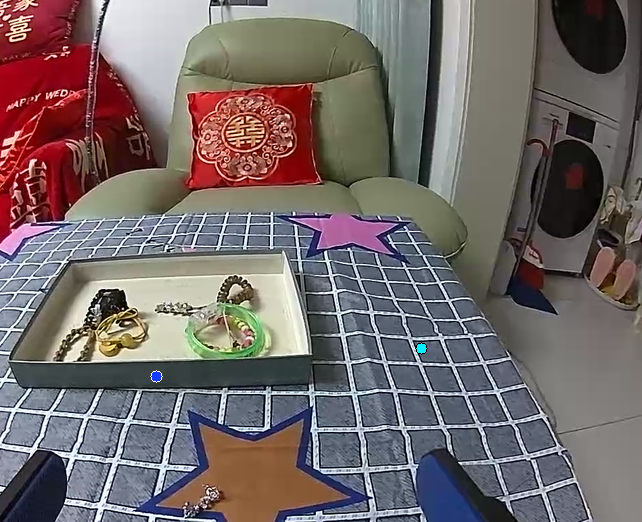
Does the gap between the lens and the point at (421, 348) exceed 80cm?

no

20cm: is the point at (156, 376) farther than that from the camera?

yes

